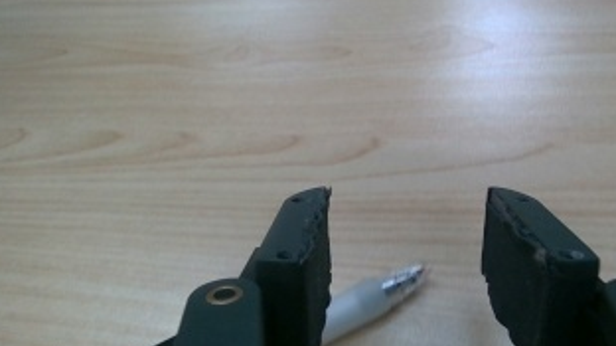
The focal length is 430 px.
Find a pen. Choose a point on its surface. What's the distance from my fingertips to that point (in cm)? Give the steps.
Where the fingertips would meet: pixel (405, 228), depth ~ 11.2 cm
Pen: pixel (376, 301), depth ~ 12.6 cm
Forward = object depth - fingertip depth = 12.6 - 11.2 = 1.4 cm
Right of the fingertips ~ -0.8 cm
Down from the fingertips ~ 2.3 cm
Straight-line distance = sqrt(forward**2 + right**2 + down**2) = sqrt(1.4**2 + (-0.8)**2 + 2.3**2) = 2.8 cm
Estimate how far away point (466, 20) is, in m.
0.212
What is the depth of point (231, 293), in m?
0.070
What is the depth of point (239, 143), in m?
0.179
